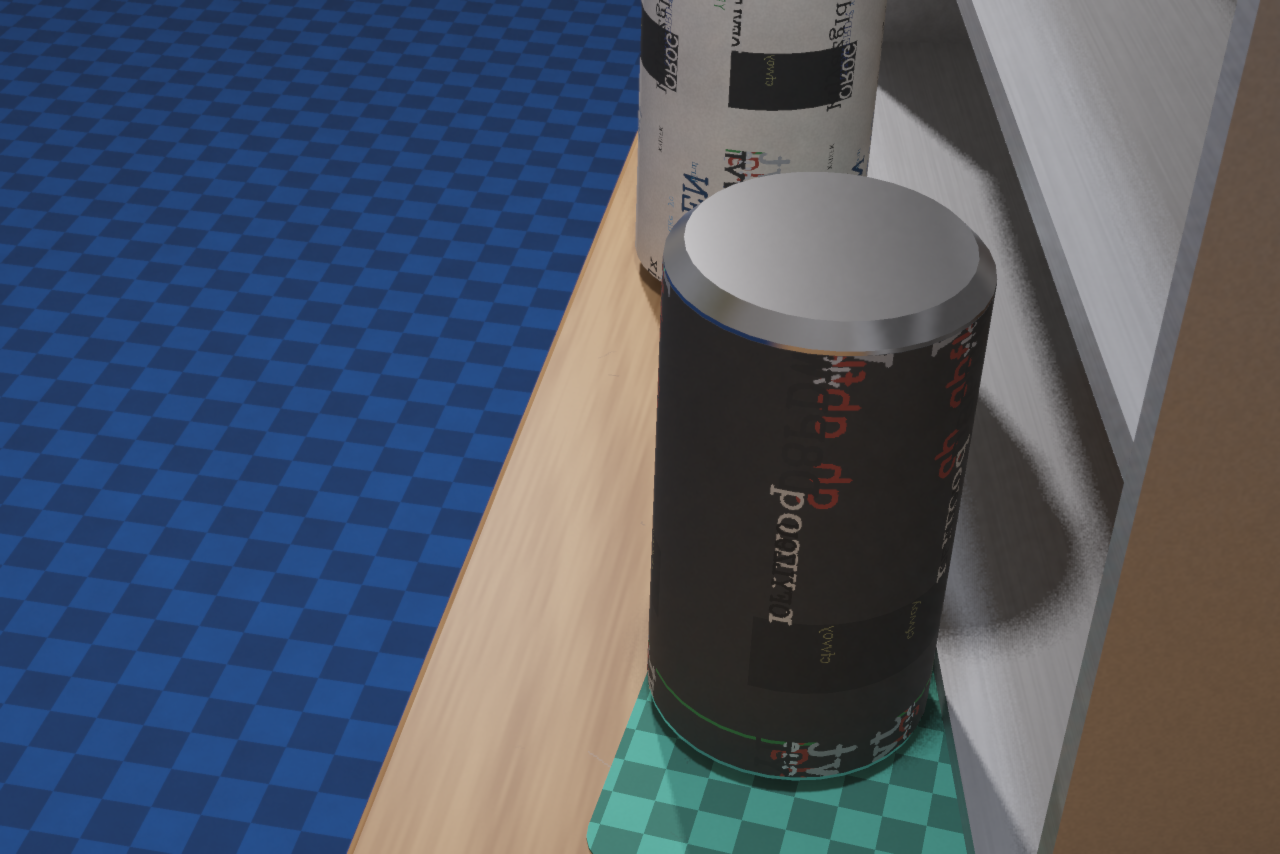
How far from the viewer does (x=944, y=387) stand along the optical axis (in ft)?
1.12

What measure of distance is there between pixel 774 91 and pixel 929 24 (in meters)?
0.22

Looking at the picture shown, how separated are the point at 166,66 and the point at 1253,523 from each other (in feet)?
8.28

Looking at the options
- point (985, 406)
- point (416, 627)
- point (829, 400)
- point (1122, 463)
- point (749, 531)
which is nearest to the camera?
point (1122, 463)

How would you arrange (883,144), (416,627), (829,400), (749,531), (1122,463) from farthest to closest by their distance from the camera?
(416,627) > (883,144) > (749,531) > (829,400) > (1122,463)

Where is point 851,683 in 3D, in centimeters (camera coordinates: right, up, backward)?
(4.5, -5.4, -37.8)

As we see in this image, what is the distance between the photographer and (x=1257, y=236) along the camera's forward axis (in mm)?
235

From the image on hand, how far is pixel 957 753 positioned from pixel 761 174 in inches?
7.68

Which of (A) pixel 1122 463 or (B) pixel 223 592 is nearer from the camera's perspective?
(A) pixel 1122 463

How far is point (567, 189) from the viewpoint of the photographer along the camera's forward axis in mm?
2331

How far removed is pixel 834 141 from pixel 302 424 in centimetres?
144.0

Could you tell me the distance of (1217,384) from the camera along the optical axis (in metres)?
0.25

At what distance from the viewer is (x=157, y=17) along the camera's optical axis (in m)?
2.74

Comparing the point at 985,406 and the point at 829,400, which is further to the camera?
the point at 985,406

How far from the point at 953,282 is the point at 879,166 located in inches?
11.45

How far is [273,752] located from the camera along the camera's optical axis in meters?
1.52

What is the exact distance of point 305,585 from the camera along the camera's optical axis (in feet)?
5.55

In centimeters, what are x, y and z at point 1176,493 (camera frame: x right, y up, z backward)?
(7.8, -1.0, -26.0)

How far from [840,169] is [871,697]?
0.656ft

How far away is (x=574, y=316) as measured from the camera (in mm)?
553

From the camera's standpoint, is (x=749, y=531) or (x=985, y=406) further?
(x=985, y=406)

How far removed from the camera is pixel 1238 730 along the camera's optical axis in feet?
0.95

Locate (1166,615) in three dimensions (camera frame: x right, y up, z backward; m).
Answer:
(0.081, -0.029, -0.274)
